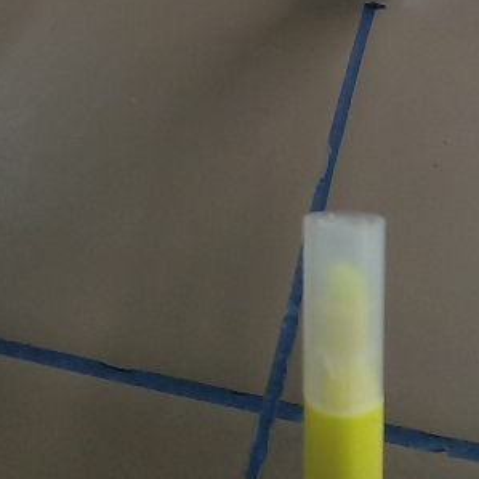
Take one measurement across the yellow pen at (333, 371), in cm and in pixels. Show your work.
Physical size ≈ 1.5 cm
Edge pixels: (305, 371), (382, 371)
Size in the image = 382 - 305 = 77 px
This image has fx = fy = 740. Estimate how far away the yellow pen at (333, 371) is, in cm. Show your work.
Depth = focal length · physical size / size in the image = 740 · 1.5 / 77 = 14.4 cm
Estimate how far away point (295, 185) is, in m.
0.523
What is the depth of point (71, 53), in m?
0.639
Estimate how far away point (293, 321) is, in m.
0.460
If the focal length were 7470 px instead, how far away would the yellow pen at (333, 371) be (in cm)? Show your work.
Depth = focal length · physical size / size in the image = 7470 · 1.5 / 77 = 145.5 cm
